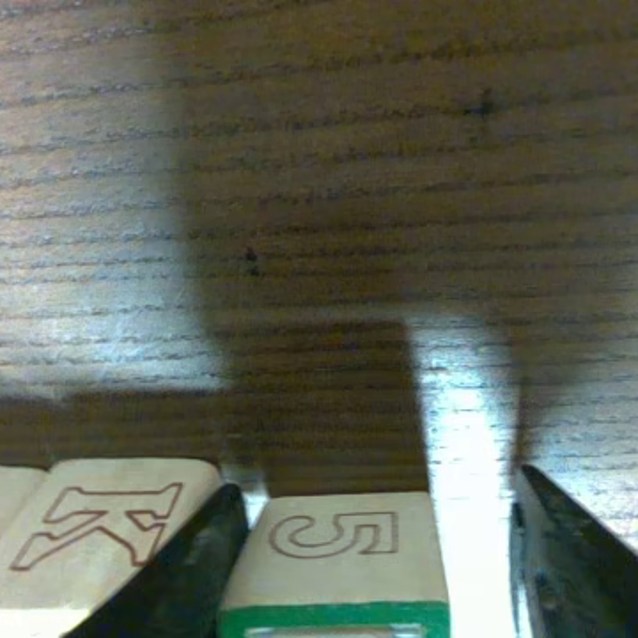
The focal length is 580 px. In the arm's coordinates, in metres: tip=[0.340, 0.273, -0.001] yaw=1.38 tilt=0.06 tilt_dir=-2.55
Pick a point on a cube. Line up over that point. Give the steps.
Cube: pixel (337, 575)
Where the gripper would land: (363, 527)
Gap right in the picture: about -0.003 m
Gap up in the picture: about 0.005 m (measured parallel to the ground, though from here the point appears below the landing spot)
Picture right, in the arm's axes = (cos(yaw), sin(yaw)) = (cos(1.38), sin(1.38)) = (0.190, 0.982)
Picture up, in the arm's axes = (-sin(yaw), cos(yaw)) = (-0.982, 0.190)
Move = gap right * picture right + gap up * picture up = -0.003 * (0.190, 0.982) + 0.005 * (-0.982, 0.190) = (-0.005, -0.002) m
Target = tip + move = (0.340, 0.273) + (-0.005, -0.002) = (0.335, 0.271) m
Distance to move = sqrt((-0.005)^2 + (-0.002)^2) = 0.005 m
Lined up to begin with (within 0.02 m)? 0.005 < 0.02, so yes
